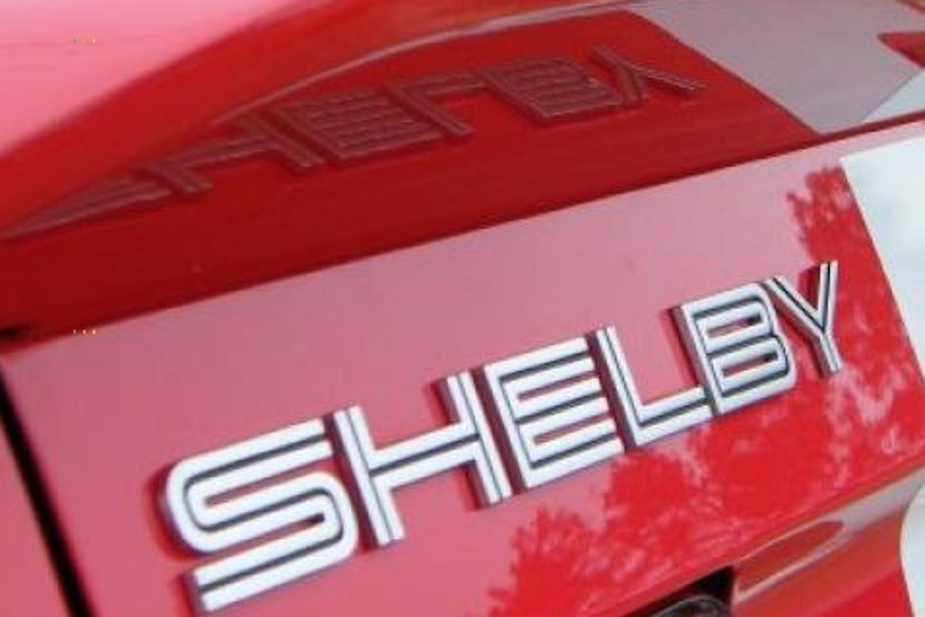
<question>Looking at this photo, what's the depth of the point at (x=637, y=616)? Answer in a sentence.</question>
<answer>That's 96.2 cm.</answer>
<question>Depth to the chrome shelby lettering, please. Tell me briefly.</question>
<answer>About 92.6 cm from the camera.</answer>
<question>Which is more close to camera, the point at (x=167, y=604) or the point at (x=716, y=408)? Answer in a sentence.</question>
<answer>That would be the point at (x=167, y=604).</answer>
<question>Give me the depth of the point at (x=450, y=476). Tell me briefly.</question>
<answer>Maybe 91.6 cm.</answer>
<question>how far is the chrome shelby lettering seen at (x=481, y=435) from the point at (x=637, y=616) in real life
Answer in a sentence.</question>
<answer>It's about 9.3 cm.</answer>
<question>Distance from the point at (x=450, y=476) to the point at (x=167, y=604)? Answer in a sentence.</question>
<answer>I'd say 10.9 cm.</answer>
